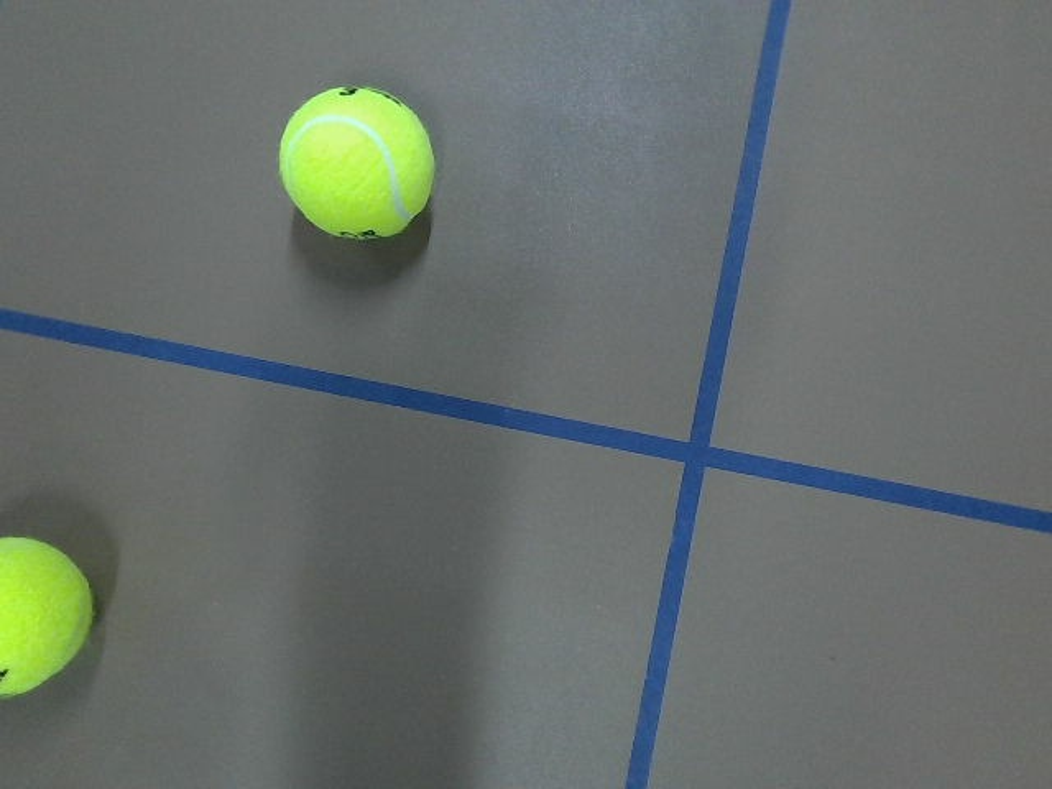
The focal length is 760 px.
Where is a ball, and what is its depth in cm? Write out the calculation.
Pixel: (355, 160)
Edges: (280, 163), (433, 163)
Size in pixels = 433 - 280 = 153 px
Actual size ≈ 6.7 cm
Distance = focal length · actual size / size in pixels = 760 · 6.7 / 153 = 33.3 cm
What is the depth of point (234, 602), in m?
0.374
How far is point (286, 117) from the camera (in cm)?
38.8
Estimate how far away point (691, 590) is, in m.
0.372
